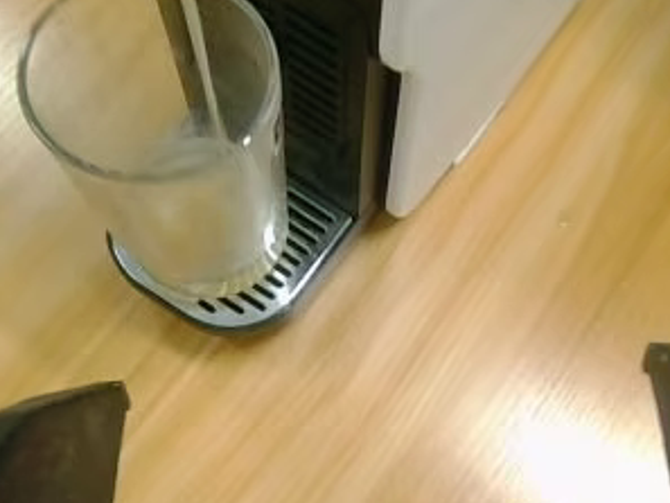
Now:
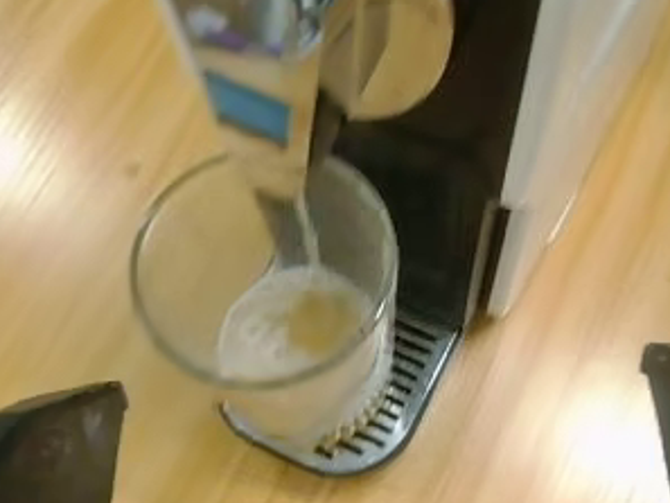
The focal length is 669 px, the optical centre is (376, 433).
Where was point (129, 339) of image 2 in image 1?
[29, 176]
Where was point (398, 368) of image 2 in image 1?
[290, 241]
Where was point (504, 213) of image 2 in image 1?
[391, 78]
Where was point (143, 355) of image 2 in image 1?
[41, 194]
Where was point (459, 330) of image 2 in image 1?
[354, 216]
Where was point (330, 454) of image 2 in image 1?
[212, 309]
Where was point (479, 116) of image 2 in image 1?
out of view
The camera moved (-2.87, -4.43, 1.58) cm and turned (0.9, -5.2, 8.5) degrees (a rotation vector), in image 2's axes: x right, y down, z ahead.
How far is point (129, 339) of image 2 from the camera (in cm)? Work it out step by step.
In image 1: (29, 176)
Lens distortion: small
With the camera's turn undone = (29, 176) rotated by (-0.9, 5.2, -8.5) degrees = (73, 246)
Shift in y = 246 - 339 = -93 px
Pixels from centre = 246 - 433 = -187 px
Depth = (focal length * move down - pixels from centre * move ahead) / shift = (669 * (-4.43) - (-187) * 1.58) / (-93) = (-2963.67 - (-295.46)) / (-93) = -2668.21 / (-93) = 28.7 cm
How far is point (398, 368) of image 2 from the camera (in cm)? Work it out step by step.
In image 1: (290, 241)
Lens distortion: small
With the camera's turn undone = (290, 241) rotated by (-0.9, 5.2, -8.5) degrees = (325, 264)
Shift in y = 264 - 368 = -104 px
Pixels from centre = 264 - 433 = -169 px
Depth = (focal length * move down - pixels from centre * move ahead) / shift = (669 * (-4.43) - (-169) * 1.58) / (-104) = (-2963.67 - (-267.02)) / (-104) = -2696.65 / (-104) = 25.9 cm
